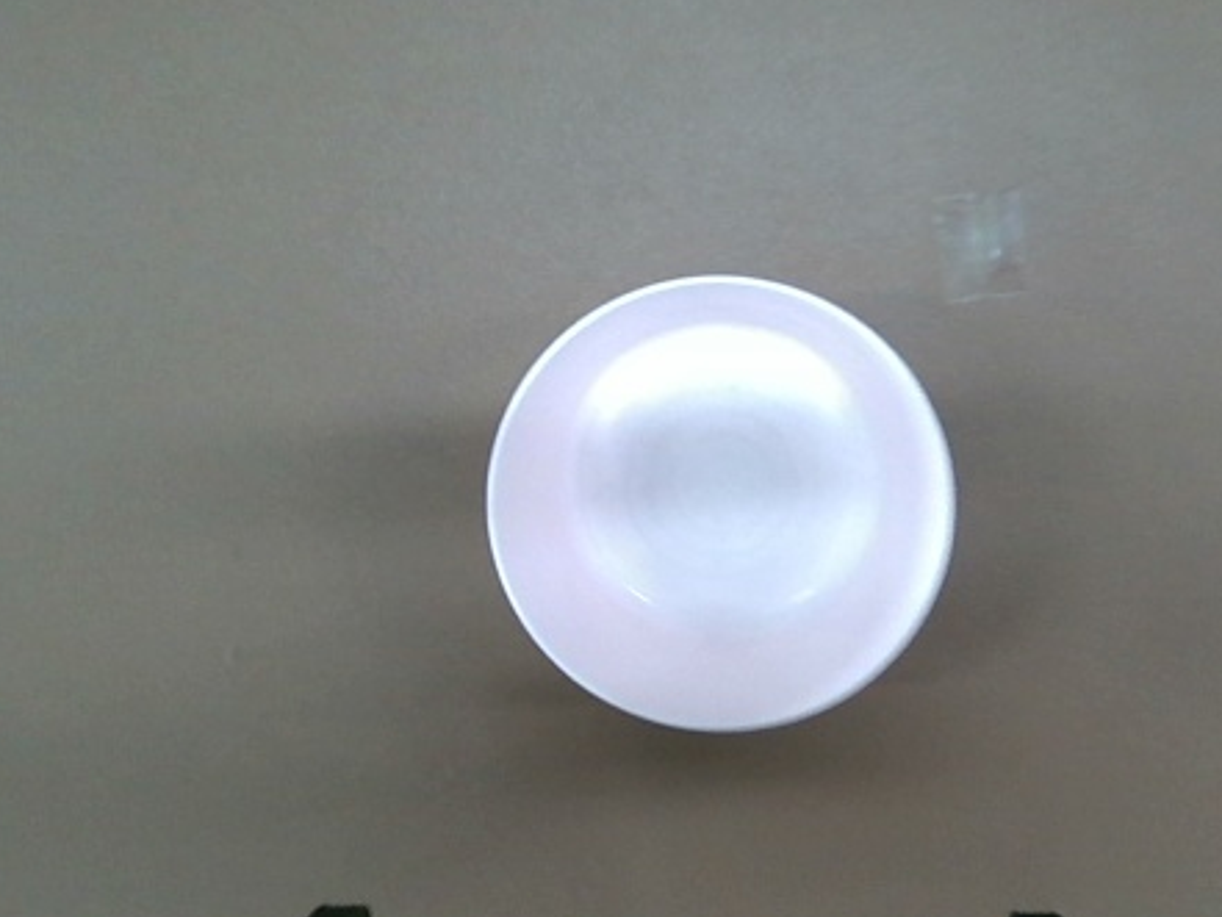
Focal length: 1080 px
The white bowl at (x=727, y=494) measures 13.1 centimetres across.
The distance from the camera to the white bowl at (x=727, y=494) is 32.4 centimetres.
